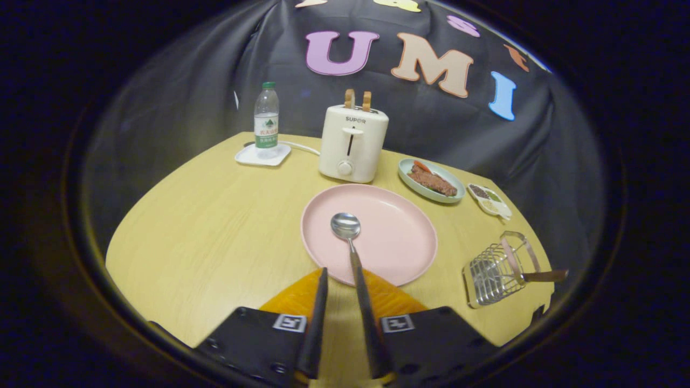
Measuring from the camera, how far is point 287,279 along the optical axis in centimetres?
18.3

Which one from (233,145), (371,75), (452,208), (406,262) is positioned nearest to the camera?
(406,262)

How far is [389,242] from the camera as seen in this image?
256 millimetres

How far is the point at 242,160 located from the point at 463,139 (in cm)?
85.5

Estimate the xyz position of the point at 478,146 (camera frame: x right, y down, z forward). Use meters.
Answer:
(0.617, -0.297, 0.630)

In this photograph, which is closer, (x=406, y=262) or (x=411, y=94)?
(x=406, y=262)

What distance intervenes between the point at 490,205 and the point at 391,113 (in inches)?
21.60

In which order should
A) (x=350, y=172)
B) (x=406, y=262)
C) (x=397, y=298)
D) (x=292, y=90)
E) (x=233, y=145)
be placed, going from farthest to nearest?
(x=292, y=90), (x=233, y=145), (x=350, y=172), (x=406, y=262), (x=397, y=298)

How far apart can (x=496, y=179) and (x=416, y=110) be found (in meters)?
0.604

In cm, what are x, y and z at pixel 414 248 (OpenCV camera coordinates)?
(10.1, 8.3, 24.8)

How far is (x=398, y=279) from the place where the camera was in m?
0.190

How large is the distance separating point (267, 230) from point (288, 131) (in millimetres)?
672

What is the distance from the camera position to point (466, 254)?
0.260 m

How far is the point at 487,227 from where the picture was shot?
0.343 metres

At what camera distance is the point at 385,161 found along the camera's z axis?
537 millimetres

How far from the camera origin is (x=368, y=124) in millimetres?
291

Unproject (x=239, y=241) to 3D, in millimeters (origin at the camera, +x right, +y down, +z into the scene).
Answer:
(-154, 65, 210)

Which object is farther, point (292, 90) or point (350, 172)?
point (292, 90)

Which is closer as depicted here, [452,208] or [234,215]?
[234,215]

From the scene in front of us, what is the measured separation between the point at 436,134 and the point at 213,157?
2.764 ft

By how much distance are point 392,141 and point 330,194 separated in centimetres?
54.6

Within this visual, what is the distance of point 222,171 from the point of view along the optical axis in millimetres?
339

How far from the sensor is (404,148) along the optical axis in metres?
0.722
